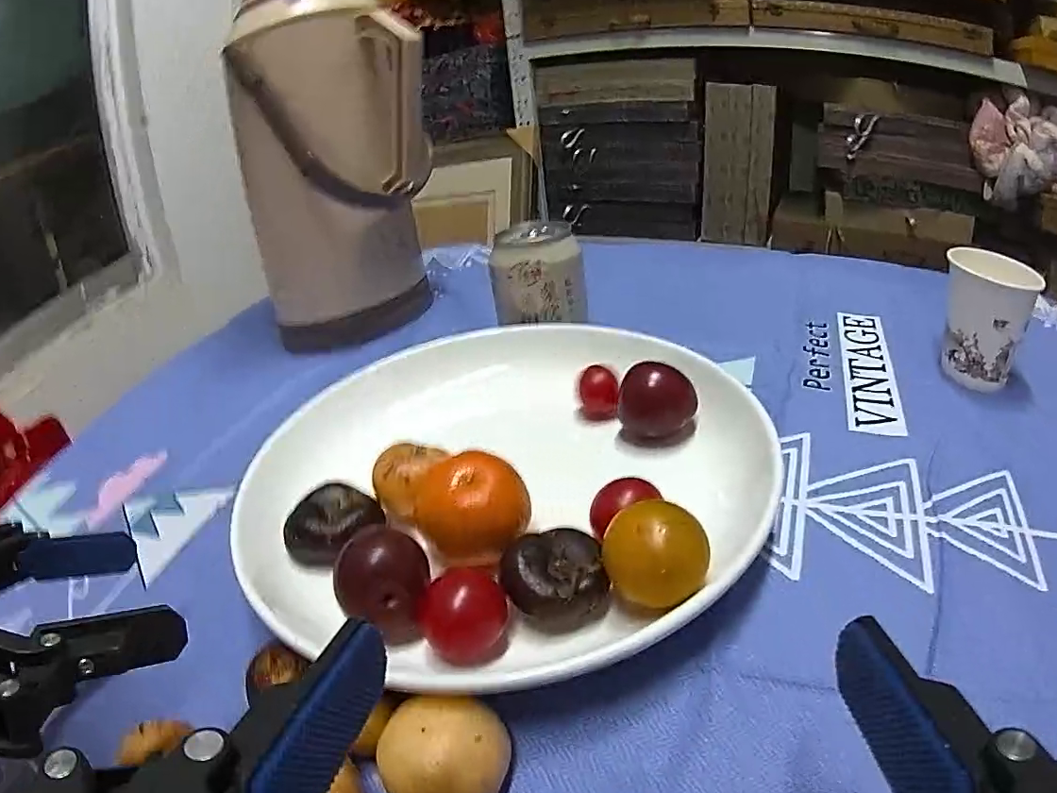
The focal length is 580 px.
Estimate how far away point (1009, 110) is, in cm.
84.9
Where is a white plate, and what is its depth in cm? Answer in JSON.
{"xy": [333, 457], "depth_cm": 29.7}
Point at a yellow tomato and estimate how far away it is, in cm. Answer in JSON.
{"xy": [655, 552], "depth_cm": 19.0}
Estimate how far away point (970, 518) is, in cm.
24.3
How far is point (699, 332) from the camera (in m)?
0.42
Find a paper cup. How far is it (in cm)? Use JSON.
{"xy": [987, 331], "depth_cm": 31.0}
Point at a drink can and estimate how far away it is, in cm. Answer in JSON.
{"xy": [536, 272], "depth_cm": 35.6}
